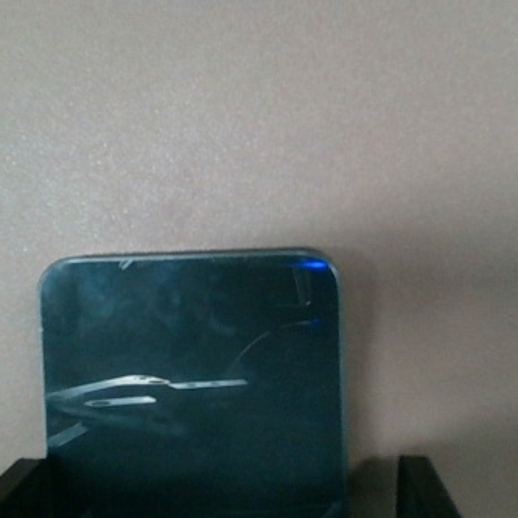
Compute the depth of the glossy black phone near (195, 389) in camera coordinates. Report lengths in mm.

144 mm

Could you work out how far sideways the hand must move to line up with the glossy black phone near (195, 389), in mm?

left: 7 mm

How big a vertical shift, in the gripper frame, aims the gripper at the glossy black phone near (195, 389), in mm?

up: 29 mm

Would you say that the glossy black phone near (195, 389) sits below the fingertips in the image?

no

